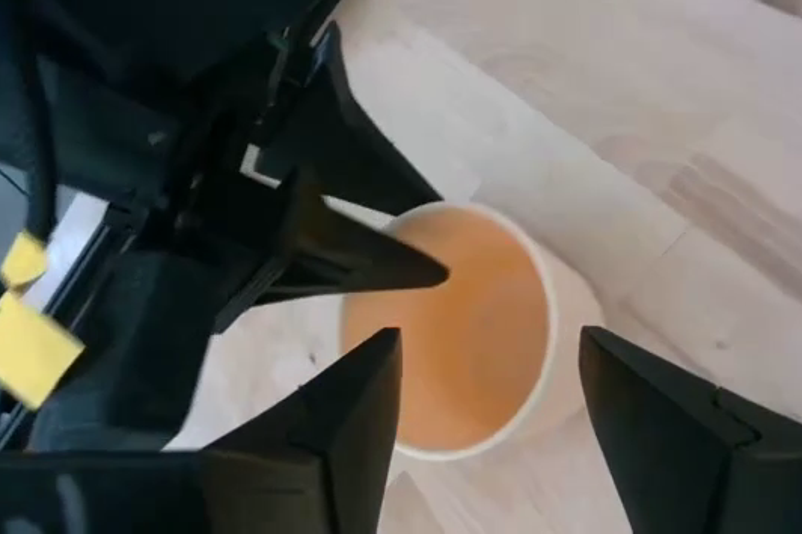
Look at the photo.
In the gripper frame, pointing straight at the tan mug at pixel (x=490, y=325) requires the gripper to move down.
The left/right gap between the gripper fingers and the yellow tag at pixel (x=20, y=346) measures 0.096 m left.
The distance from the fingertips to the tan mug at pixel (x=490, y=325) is 0.124 m.
